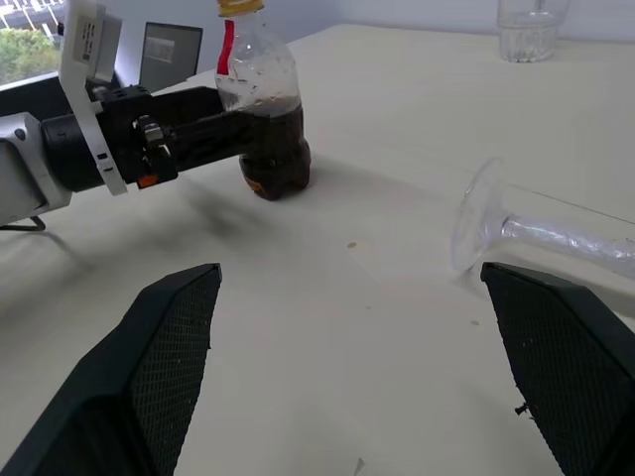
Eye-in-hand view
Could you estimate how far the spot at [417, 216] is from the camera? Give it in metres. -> 0.278 metres, roughly.
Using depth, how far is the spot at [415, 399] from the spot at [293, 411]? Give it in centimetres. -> Around 5.4 centimetres, point to point.
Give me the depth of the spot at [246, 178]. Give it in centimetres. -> It's roughly 32.1 centimetres from the lens.
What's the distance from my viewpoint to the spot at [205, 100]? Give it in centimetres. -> That's 28.4 centimetres.
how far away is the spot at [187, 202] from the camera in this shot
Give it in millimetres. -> The depth is 341 millimetres.
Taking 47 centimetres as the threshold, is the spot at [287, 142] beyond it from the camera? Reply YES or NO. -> NO.
